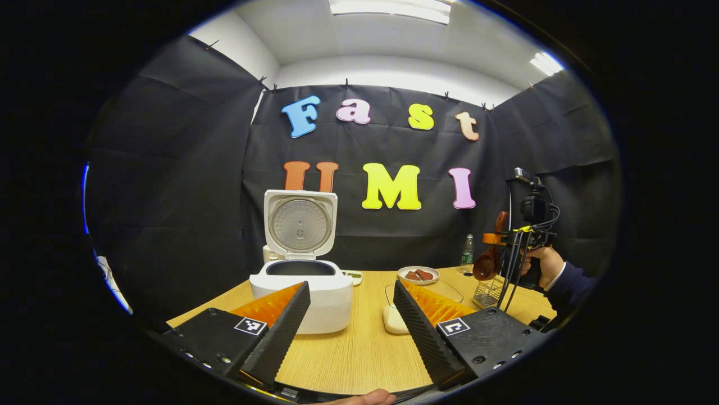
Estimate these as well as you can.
So how far away from us is the dark wooden spoon at (x=486, y=264) in this picture (millimeters)? A rough figure will do. Leave out the unit.

346

Relative to the camera, is the spot at pixel (x=465, y=131) farther off than the white rice cooker at (x=327, y=306)? Answer yes or no.

Yes

Based on this photo, what's the distance between the spot at pixel (x=465, y=131) and the dark wooden spoon at (x=486, y=264) (millimeters)? A rough figure will do. Leave out the unit.

1120

Quick one: depth of the spot at pixel (x=403, y=171) (millimeters)? A rough figure will do. Leave out the unit.

1015

Measure how far the spot at pixel (x=359, y=325) and the white rice cooker at (x=327, y=306) are from each other. (Unit: millimeters) A rough figure will do. Leave out the unit.

171

